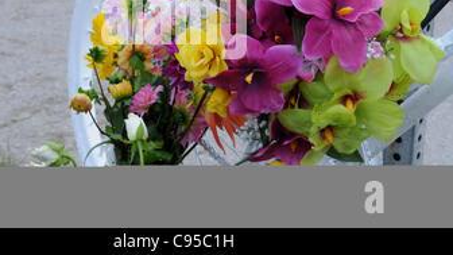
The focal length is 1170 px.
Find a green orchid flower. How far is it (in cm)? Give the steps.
Position in the image: (347, 108)
Opposite edges: (289, 128), (390, 87)
Size in the image = sqrt((390 - 289)**2 + (128 - 87)**2) = 109 px
Actual size ~ 12.3 cm
Distance = focal length * actual size / size in the image = 1170 * 12.3 / 109 = 132.0 cm
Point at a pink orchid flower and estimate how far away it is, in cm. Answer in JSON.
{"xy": [337, 18], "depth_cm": 128.3}
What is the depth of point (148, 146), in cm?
149.8
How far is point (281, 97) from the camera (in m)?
1.325
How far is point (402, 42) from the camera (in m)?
1.311
